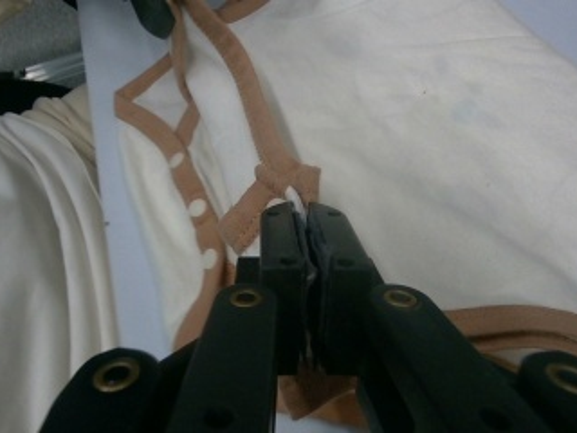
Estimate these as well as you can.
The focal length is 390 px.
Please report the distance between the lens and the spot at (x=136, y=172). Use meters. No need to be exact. I'd estimate 0.19 m.
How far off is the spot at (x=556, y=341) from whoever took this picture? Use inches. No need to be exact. About 5 in from the camera.
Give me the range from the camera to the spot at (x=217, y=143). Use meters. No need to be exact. I'd estimate 0.18 m.
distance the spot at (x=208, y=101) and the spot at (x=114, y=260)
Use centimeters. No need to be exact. roughly 9 cm
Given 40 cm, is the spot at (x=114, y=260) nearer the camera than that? Yes.
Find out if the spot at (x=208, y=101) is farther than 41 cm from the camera No.
